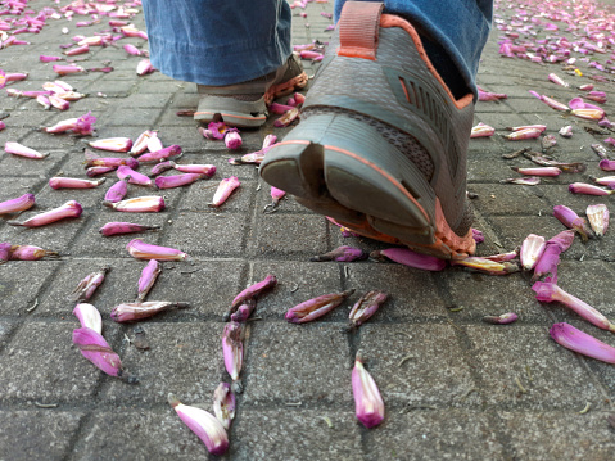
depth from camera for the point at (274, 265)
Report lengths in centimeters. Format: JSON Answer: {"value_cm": 60.7}
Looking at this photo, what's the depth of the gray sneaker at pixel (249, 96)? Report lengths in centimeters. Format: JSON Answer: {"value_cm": 93.0}
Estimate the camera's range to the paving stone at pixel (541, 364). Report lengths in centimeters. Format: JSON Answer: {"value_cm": 49.4}
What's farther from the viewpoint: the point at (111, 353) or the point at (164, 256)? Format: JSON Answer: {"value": "point at (164, 256)"}
